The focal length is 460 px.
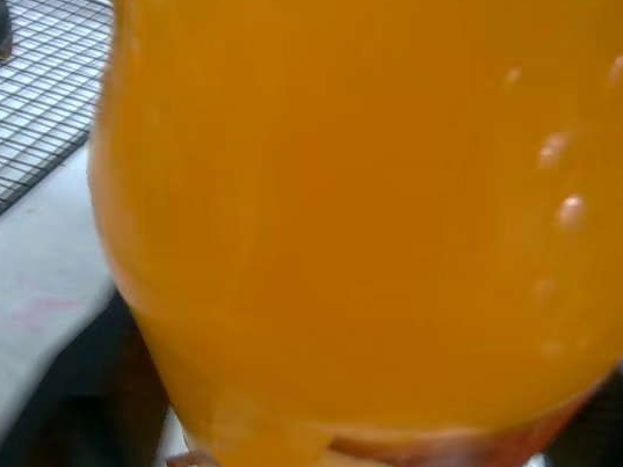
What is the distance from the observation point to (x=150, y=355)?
0.067m

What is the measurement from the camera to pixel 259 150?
0.167ft

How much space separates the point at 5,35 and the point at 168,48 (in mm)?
265

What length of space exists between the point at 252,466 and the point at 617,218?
5.7 centimetres

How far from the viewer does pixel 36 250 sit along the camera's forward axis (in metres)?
0.184

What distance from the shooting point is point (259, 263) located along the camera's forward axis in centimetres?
5.3

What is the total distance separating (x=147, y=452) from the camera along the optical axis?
0.069m

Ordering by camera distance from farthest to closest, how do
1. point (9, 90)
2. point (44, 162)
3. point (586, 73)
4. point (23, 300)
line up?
point (9, 90) → point (44, 162) → point (23, 300) → point (586, 73)

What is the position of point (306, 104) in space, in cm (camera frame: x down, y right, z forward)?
(-1.4, -0.1, 4.9)

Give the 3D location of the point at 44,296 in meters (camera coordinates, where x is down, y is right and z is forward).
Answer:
(0.024, -0.102, 0.171)

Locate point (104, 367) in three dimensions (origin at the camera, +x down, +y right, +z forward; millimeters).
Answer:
(18, -28, 62)

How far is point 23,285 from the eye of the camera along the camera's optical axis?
0.563 ft

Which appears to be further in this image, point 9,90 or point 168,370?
point 9,90

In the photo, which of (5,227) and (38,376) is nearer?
(38,376)

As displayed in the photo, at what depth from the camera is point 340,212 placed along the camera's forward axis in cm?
5.0

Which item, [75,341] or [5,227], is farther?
[5,227]

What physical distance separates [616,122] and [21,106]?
0.927ft

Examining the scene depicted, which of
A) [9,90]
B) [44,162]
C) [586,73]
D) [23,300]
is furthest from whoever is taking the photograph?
[9,90]

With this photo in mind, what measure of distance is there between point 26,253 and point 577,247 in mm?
196

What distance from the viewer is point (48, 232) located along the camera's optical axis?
19.2 cm

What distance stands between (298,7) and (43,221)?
18.8cm

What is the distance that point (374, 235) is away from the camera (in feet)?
0.166

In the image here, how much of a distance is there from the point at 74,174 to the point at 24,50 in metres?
0.131
